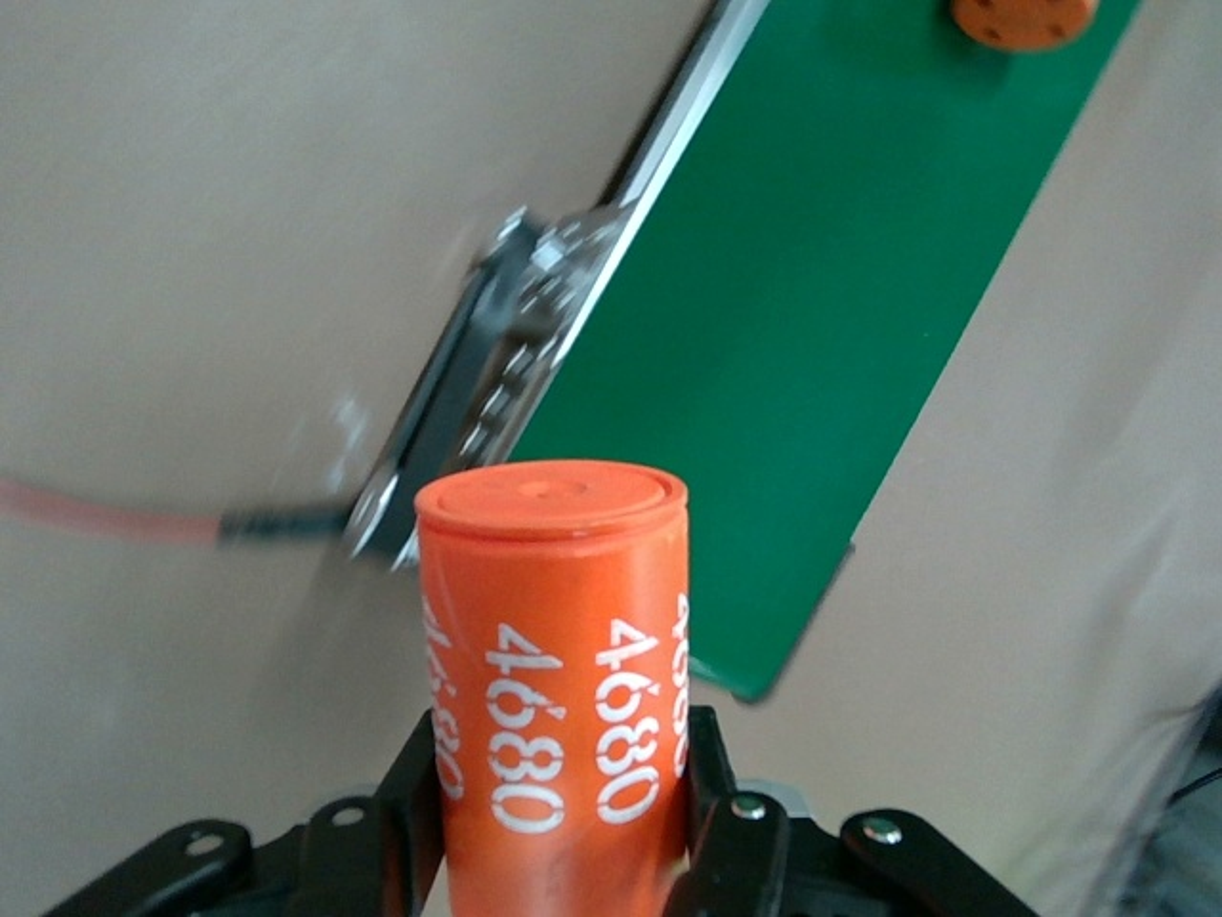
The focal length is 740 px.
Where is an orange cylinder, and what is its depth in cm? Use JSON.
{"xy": [554, 562], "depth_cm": 10.4}
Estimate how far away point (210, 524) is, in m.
0.261
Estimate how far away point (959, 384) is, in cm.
41.4
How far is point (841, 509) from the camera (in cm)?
29.5
